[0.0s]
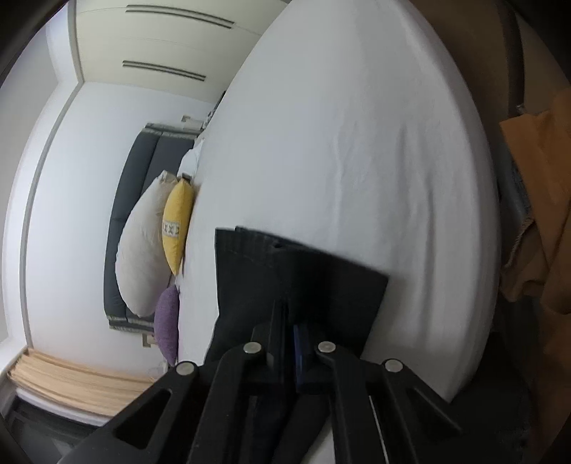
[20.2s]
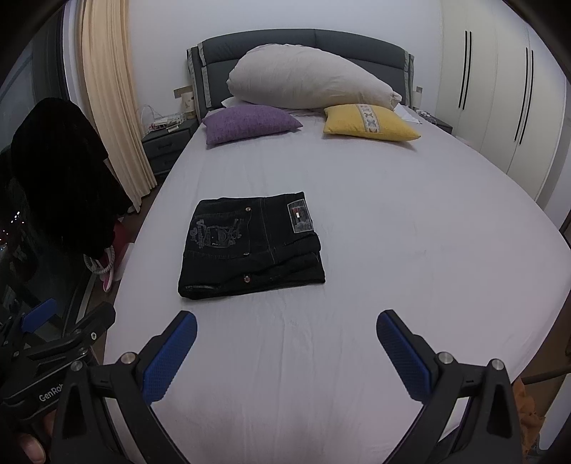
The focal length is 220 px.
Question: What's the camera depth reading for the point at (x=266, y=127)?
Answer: The depth of the point at (x=266, y=127) is 88.6 cm.

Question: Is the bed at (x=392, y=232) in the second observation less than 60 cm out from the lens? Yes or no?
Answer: Yes.

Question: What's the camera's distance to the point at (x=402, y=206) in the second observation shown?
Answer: The distance between the lens and the point at (x=402, y=206) in the second observation shown is 52.6 cm.

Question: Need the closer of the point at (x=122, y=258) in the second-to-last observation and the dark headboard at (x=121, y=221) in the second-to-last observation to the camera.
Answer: Of the dark headboard at (x=121, y=221) in the second-to-last observation and the point at (x=122, y=258) in the second-to-last observation, the one nearer the lens is the point at (x=122, y=258) in the second-to-last observation.

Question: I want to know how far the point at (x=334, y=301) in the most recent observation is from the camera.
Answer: Looking through the camera, the point at (x=334, y=301) in the most recent observation is about 34.9 cm away.

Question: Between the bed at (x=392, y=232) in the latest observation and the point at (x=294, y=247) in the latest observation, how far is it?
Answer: distance from the point at (x=294, y=247) in the latest observation to the bed at (x=392, y=232) in the latest observation is roughly 23.7 cm

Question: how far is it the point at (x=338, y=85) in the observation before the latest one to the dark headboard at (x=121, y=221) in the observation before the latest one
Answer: The straight-line distance between the point at (x=338, y=85) in the observation before the latest one and the dark headboard at (x=121, y=221) in the observation before the latest one is 209.7 cm.

